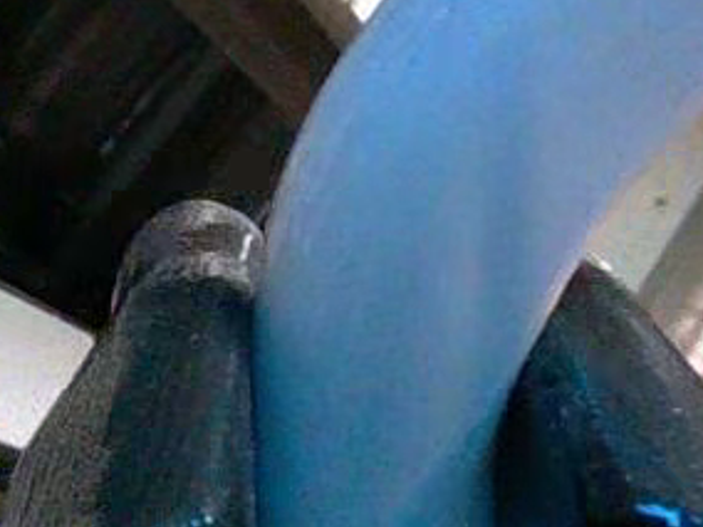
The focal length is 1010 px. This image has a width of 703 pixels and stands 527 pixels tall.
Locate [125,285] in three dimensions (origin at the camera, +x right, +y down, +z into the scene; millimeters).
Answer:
(-21, 2, 91)

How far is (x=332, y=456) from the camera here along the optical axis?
0.073 meters

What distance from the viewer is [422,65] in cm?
6.3

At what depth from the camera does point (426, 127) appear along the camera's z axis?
0.214 feet

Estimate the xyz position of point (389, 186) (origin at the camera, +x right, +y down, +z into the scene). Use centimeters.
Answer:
(0.2, -0.5, 6.6)

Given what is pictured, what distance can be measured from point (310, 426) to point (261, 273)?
0.039 feet

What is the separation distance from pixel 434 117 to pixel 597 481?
0.080 feet

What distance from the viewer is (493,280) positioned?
2.69 inches

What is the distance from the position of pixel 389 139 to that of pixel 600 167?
0.014 m

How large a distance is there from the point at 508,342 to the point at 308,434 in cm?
1.6

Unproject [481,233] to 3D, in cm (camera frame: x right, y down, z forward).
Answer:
(0.9, -0.2, 6.7)

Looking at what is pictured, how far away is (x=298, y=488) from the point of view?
74 millimetres

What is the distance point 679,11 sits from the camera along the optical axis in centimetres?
6.4

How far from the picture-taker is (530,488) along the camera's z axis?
7.1cm

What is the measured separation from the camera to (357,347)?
0.069 meters

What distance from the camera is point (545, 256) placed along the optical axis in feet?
0.227
